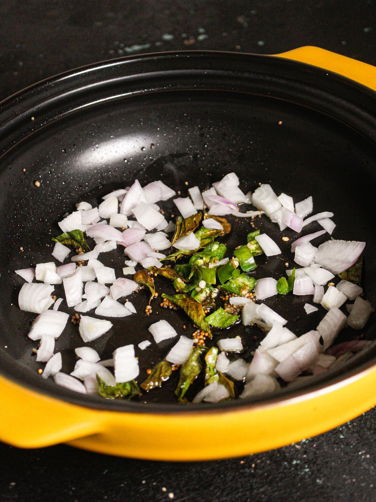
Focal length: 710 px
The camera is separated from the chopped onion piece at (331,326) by 12.4 inches.
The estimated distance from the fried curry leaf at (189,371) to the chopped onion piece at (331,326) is 2.7 inches.
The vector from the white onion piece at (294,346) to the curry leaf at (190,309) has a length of 2.0 inches.
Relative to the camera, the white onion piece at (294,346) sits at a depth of 11.9 inches.
